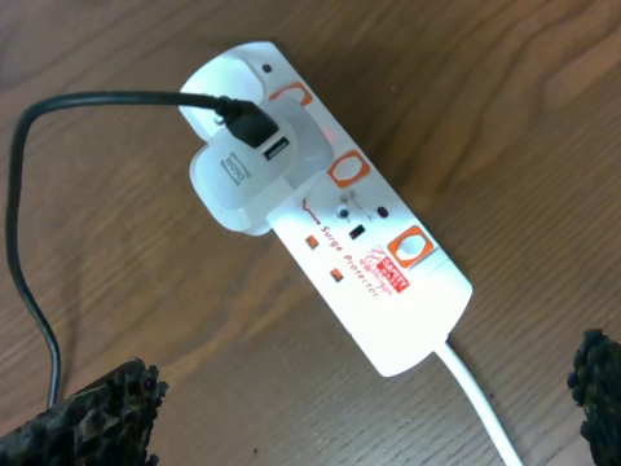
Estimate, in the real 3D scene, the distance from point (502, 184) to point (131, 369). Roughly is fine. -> around 0.21 m
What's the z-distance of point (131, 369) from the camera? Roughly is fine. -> around 0.09 m
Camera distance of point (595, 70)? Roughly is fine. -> around 0.23 m
